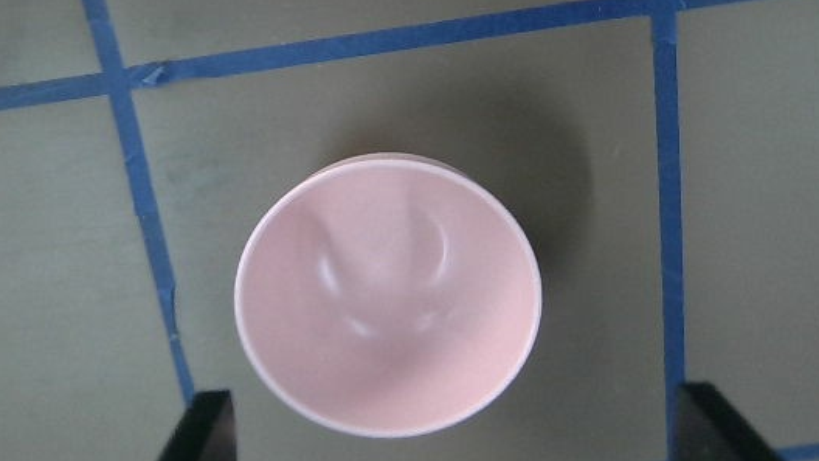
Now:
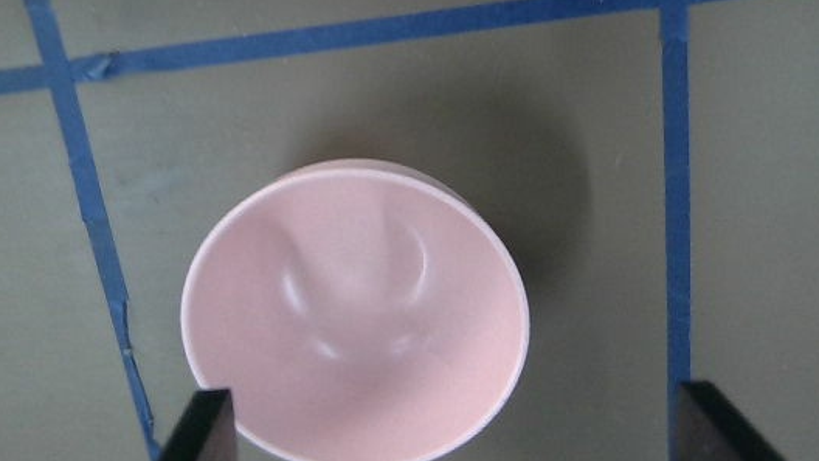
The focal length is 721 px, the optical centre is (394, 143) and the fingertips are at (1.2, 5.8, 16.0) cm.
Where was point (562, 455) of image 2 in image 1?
[570, 422]
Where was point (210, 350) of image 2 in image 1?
[258, 329]
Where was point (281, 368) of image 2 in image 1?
[319, 344]
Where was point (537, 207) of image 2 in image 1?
[545, 195]
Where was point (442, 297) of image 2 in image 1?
[462, 277]
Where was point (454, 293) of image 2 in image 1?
[472, 274]
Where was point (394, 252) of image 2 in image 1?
[418, 237]
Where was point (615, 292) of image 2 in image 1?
[615, 272]
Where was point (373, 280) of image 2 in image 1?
[399, 263]
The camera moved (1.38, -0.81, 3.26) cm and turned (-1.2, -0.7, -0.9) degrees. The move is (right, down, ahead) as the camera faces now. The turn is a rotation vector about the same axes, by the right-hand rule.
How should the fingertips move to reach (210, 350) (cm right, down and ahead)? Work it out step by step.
Same point in image 1: (258, 329)
Lens distortion: small
Corrected for the turn = (258, 329) rotated by (1.2, 0.7, 0.9) degrees = (265, 311)
Disparity in x = 265 − 210 = 55 px
Pixels from centre = 265 − 394 = -129 px
Depth = (focal length × move right − pixels from centre × move ahead) ÷ disparity = (721 × 1.38 − (-129) × 3.26) ÷ 55 = (994.98 − (-420.54)) ÷ 55 = 1415.52 ÷ 55 = 25.7 cm
Right of the camera = (x − centre x) × depth ÷ focal length = (210 − 394) × 25.7 ÷ 721 = -6.6 cm
Down from the camera = (y − centre y) × depth ÷ focal length = (350 − 143) × 25.7 ÷ 721 = 7.4 cm
From the fingertips = (right, down, depth) − fingertips = (-6.6, 7.4, 25.7) − (1.2, 5.8, 16.0) = (-7.8, 1.6, 9.7) cm
Is that point where the fingertips would close? no
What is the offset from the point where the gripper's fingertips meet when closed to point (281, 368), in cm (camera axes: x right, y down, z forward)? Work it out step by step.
Same point in image 1: (319, 344)
Lens distortion: small
Corrected for the turn = (319, 344) rotated by (1.2, 0.7, 0.9) degrees = (325, 326)
Disparity in x = 325 − 281 = 44 px
Pixels from centre = 325 − 394 = -69 px
Depth = (focal length × move right − pixels from centre × move ahead) ÷ disparity = (721 × 1.38 − (-69) × 3.26) ÷ 44 = (994.98 − (-224.94)) ÷ 44 = 1219.92 ÷ 44 = 27.7 cm
Right of the camera = (x − centre x) × depth ÷ focal length = (281 − 394) × 27.7 ÷ 721 = -4.3 cm
Down from the camera = (y − centre y) × depth ÷ focal length = (368 − 143) × 27.7 ÷ 721 = 8.6 cm
From the fingertips = (right, down, depth) − fingertips = (-4.3, 8.6, 27.7) − (1.2, 5.8, 16.0) = (-5.5, 2.8, 11.7) cm
Is that point where the fingertips would close? no
